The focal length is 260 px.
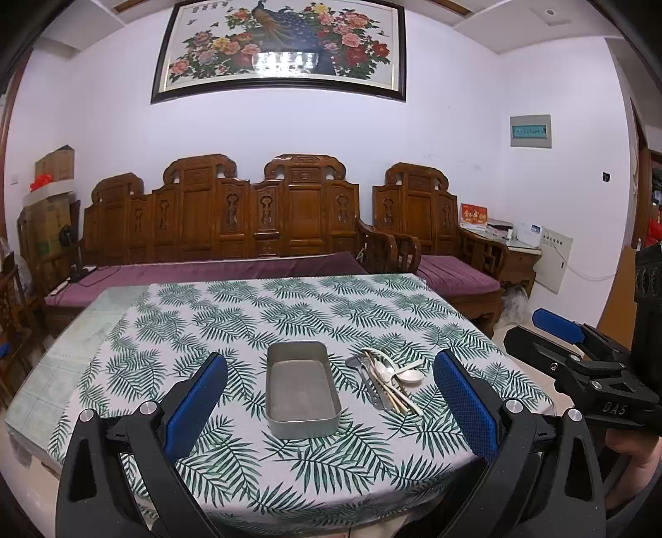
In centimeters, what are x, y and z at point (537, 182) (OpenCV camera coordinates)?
(163.8, -78.6, 140.0)

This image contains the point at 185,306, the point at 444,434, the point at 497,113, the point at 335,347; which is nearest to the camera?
the point at 444,434

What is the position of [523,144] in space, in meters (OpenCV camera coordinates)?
(1.616, -1.151, 1.435)

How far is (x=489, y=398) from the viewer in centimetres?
7.5

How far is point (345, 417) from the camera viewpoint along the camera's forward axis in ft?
1.347

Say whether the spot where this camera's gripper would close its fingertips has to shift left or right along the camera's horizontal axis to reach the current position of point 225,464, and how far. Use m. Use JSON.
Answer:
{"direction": "left", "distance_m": 0.164}

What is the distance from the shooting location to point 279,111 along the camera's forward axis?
1355mm

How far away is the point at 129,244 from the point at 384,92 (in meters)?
2.066

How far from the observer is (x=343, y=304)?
0.803 meters

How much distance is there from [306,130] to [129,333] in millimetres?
1492

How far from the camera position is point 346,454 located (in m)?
0.337

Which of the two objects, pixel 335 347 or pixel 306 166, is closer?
pixel 335 347

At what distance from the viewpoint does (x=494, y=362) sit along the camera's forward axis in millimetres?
535

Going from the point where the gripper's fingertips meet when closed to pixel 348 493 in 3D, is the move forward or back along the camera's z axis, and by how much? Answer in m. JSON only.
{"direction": "forward", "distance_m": 0.142}

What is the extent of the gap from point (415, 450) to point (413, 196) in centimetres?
166.2

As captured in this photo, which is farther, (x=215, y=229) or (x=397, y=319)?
(x=215, y=229)

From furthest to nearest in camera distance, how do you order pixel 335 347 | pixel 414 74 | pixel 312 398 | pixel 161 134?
pixel 414 74, pixel 161 134, pixel 335 347, pixel 312 398

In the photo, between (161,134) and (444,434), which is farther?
(161,134)

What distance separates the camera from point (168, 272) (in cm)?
126.4

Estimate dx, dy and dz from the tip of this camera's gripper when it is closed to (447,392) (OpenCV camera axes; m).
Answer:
(0.052, 0.014, -0.034)

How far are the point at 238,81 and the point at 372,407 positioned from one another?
6.104 ft

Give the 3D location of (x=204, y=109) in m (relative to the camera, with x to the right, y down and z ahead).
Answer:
(-0.829, -1.134, 1.236)

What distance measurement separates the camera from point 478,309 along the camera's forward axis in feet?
4.242

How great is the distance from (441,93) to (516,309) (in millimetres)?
1790

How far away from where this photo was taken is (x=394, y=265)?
3.714 feet

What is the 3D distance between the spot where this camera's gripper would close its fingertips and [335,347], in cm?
49.0

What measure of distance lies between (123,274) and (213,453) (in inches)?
57.35
